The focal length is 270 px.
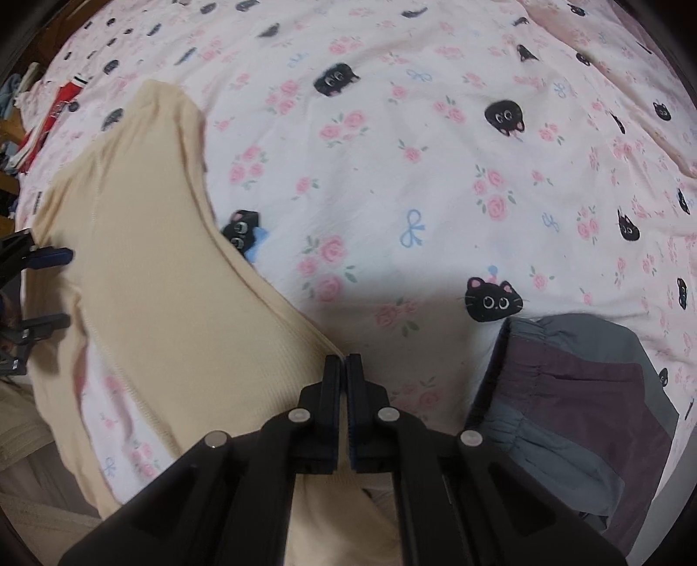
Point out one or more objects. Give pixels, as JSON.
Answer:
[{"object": "grey garment", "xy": [579, 392]}]

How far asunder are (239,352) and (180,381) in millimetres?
58

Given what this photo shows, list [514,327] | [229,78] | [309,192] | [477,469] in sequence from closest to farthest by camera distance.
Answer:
[477,469] → [514,327] → [309,192] → [229,78]

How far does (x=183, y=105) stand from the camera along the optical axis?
0.19m

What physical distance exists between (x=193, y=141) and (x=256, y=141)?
74 millimetres

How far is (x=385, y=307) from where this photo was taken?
0.15m

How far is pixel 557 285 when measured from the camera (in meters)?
0.14

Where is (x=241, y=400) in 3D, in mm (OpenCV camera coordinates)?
(-62, 66, 150)

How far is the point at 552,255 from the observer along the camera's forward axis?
13.9cm

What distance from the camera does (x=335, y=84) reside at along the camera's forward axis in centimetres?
16.4

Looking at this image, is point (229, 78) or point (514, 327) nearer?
point (514, 327)

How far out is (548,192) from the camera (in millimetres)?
141

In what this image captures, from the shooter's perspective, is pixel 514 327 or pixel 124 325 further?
pixel 124 325

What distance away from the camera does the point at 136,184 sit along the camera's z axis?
185 millimetres

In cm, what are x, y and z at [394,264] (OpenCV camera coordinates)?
(3.1, -1.7, 14.9)

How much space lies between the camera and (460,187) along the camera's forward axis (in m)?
0.15

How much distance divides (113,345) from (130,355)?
21 mm

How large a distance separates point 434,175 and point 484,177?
1.44 inches
